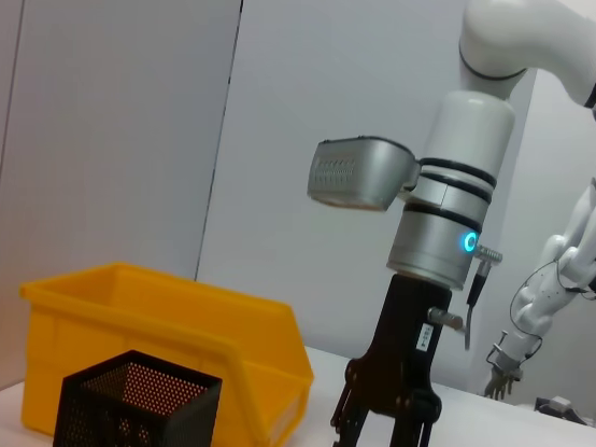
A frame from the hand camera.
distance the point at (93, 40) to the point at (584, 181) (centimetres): 213.1
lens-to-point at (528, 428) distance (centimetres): 73.7
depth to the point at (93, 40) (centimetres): 61.7
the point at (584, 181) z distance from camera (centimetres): 236.4
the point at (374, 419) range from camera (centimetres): 68.2
